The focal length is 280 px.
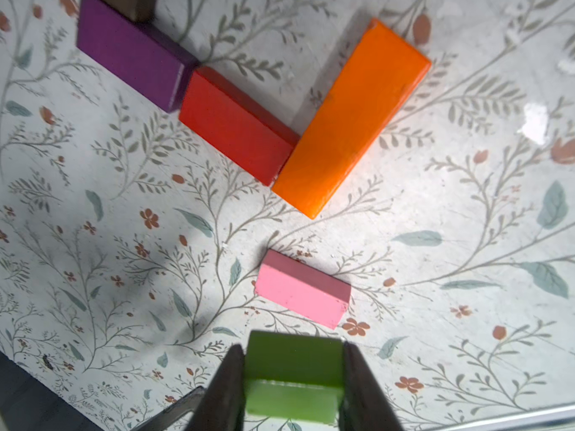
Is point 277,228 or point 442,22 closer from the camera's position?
point 442,22

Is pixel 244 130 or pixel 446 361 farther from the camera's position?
pixel 446 361

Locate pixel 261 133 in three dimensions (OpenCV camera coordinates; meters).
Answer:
(-0.013, -0.039, 0.143)

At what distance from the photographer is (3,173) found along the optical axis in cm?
24.5

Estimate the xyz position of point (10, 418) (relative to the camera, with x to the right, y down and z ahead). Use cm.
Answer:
(-42.8, 29.2, 47.7)

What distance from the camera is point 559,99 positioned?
111 mm

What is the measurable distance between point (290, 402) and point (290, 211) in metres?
0.105

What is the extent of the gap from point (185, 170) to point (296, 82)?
3.65 inches

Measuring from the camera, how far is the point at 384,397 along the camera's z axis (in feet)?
0.234

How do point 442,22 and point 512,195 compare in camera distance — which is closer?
point 442,22

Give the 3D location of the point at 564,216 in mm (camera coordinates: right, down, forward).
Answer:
(133, 0, 132)

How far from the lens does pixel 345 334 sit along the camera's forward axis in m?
0.218

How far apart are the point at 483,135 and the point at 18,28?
0.267 m

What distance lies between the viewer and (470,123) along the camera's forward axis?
0.125 metres

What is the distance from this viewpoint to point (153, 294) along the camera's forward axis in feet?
0.877

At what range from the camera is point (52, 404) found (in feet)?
1.681

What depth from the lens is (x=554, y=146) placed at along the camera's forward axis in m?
0.119

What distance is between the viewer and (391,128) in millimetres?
136

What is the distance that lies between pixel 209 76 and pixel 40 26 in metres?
0.117

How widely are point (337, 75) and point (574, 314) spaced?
0.584 ft

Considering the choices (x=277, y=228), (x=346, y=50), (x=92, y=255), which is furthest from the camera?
(x=92, y=255)

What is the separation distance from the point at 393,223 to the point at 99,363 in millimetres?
402

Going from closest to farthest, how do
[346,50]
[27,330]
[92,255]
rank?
[346,50], [92,255], [27,330]
